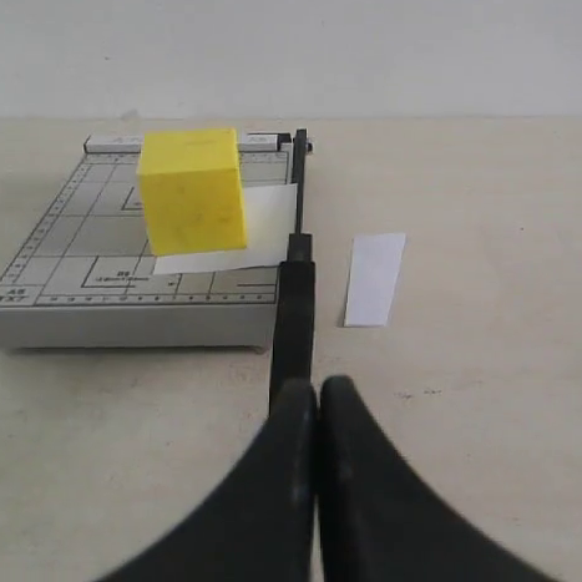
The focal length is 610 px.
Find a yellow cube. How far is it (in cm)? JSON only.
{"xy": [190, 173], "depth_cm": 36.6}
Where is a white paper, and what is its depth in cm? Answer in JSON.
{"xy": [375, 252], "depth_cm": 46.2}
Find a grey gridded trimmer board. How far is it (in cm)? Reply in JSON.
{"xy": [79, 286], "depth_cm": 37.3}
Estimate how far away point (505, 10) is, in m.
0.591
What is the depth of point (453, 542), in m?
0.067
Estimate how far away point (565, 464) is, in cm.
31.0
